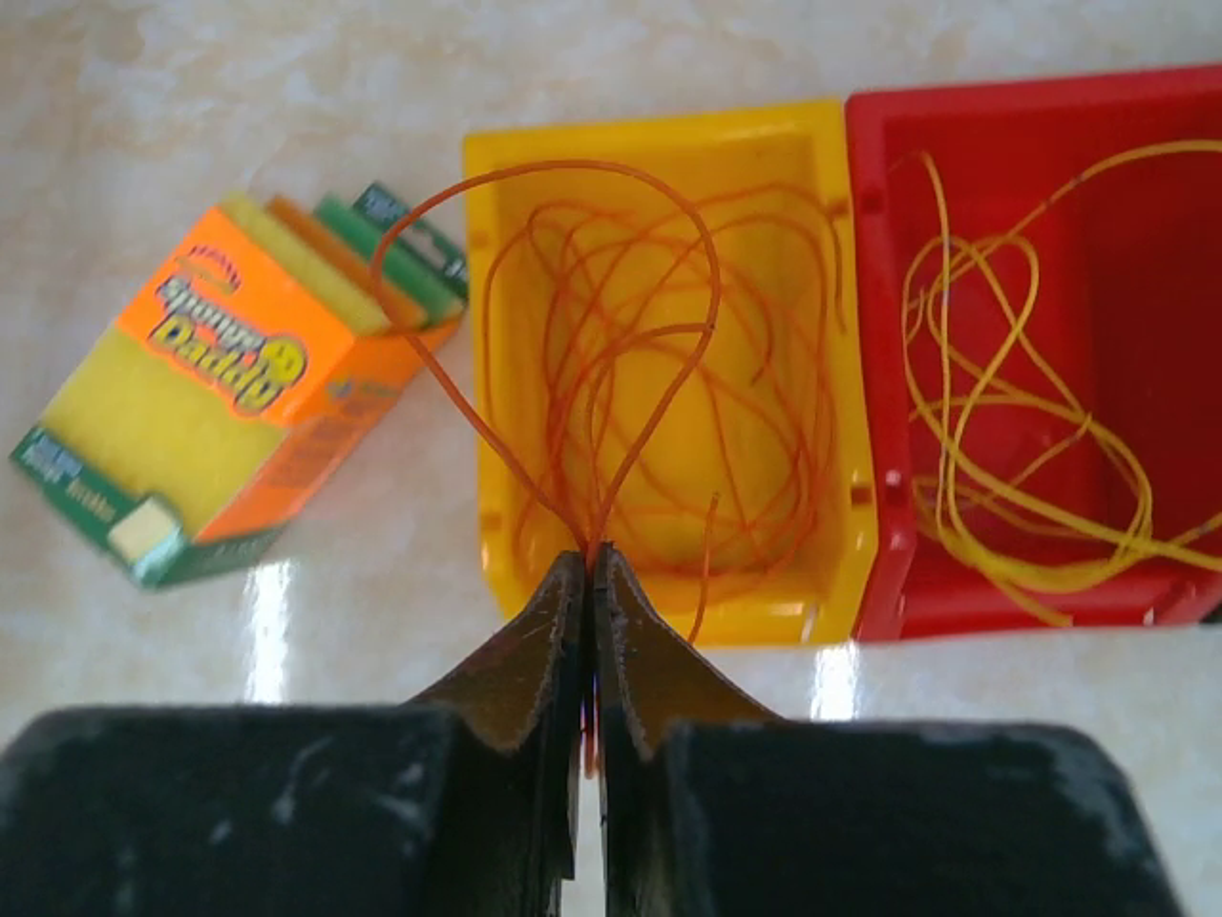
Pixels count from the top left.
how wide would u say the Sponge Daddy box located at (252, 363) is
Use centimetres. 12.4 cm
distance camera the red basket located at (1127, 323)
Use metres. 0.261 m
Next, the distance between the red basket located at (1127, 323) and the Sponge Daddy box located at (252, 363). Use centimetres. 30.3 cm
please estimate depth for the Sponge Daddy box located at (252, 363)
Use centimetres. 25.0 cm
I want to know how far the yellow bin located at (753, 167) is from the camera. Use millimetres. 247 mm
